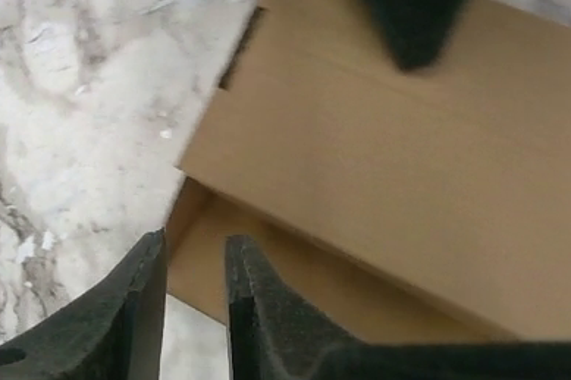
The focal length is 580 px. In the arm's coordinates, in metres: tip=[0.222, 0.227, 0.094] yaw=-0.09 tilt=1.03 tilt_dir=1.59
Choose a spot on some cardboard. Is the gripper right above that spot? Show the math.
Cardboard: at (507, 181)
Spot straight below the gripper: (240, 248)
Gap right in the picture: about 0.087 m
Gap up in the picture: about 0.018 m
Picture right, in the arm's axes = (cos(yaw), sin(yaw)) = (cos(-0.09), sin(-0.09)) = (0.996, -0.090)
Picture up, in the arm's axes = (-sin(yaw), cos(yaw)) = (0.090, 0.996)
Move = gap right * picture right + gap up * picture up = 0.087 * (0.996, -0.090) + 0.018 * (0.090, 0.996) = (0.088, 0.010) m
Target = tip + move = (0.222, 0.227) + (0.088, 0.010) = (0.310, 0.237) m
Length of the move = sqrt(0.088^2 + 0.010^2) = 0.089 m
Lined up (within 0.02 m)? 0.089 >= 0.02, so no
